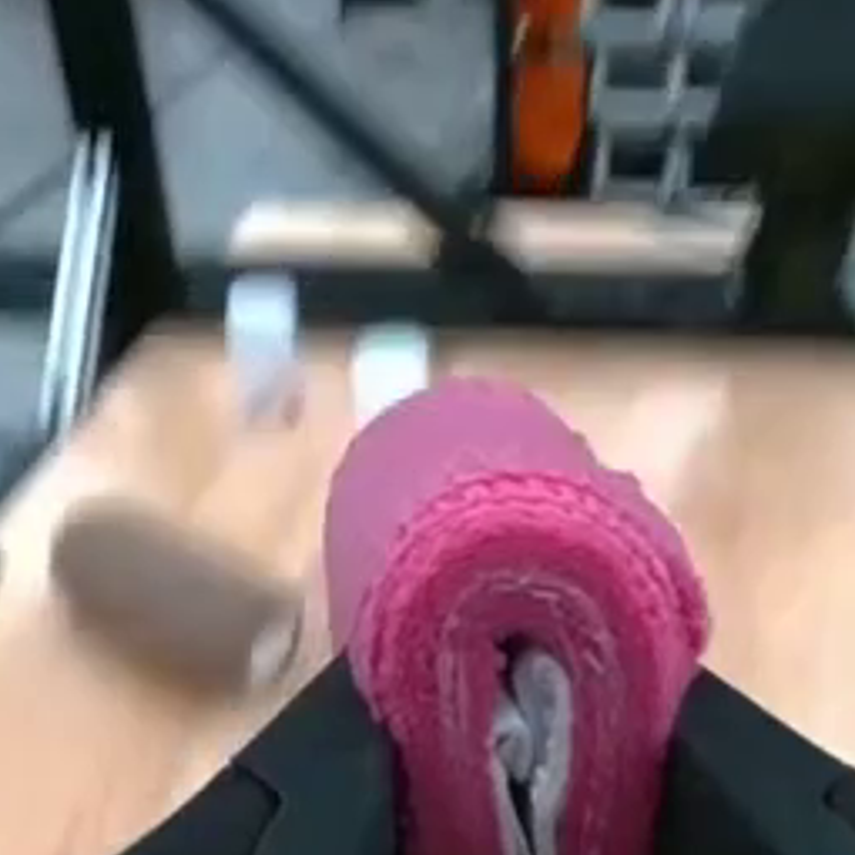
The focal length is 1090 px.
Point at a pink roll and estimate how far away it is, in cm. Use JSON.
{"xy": [514, 598], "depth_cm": 8.3}
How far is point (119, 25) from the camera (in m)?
0.537
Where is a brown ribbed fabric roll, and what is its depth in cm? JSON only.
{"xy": [165, 595], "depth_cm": 38.7}
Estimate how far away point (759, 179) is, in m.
0.530
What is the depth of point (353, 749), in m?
0.078
